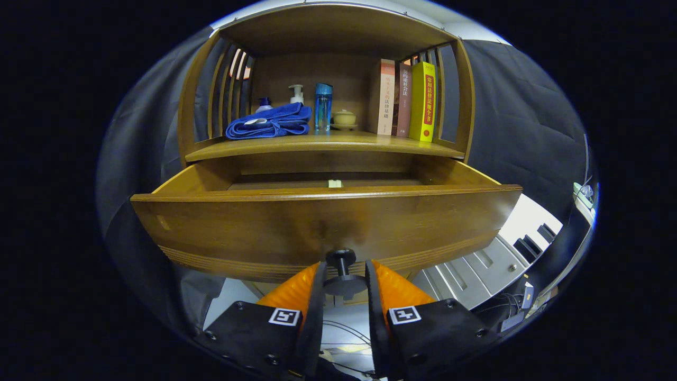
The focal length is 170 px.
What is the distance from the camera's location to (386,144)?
0.253 metres

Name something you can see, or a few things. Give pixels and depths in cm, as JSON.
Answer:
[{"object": "blue bottle", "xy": [322, 106], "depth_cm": 45.8}, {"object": "wooden drawer", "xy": [322, 222], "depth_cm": 12.6}, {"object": "countertop", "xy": [328, 142], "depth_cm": 24.1}, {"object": "small lidded cup", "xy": [344, 118], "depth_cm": 46.1}, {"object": "folded blue towel", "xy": [270, 122], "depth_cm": 29.3}, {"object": "pump bottle", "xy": [296, 93], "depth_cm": 44.0}]

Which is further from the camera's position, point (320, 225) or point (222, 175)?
point (222, 175)

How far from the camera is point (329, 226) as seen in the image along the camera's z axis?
0.129 metres

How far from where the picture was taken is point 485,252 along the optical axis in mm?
294

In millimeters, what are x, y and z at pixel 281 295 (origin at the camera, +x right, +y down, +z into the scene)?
(-38, 70, 86)

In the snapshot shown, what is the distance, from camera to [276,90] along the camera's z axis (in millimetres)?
441

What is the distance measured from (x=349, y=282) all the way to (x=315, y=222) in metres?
0.058

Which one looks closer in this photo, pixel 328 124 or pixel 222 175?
pixel 222 175

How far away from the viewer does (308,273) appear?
117 mm

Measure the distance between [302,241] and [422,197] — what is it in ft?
0.342

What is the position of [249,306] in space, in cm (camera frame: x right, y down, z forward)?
(-4.8, 6.4, 6.1)

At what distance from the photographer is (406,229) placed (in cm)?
14.3

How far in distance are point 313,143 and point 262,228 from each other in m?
0.165

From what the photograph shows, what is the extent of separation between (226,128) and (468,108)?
0.560 metres

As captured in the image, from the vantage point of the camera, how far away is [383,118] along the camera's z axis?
0.401 metres

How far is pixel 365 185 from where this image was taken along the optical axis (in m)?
0.389

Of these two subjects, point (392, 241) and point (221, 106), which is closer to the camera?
point (392, 241)
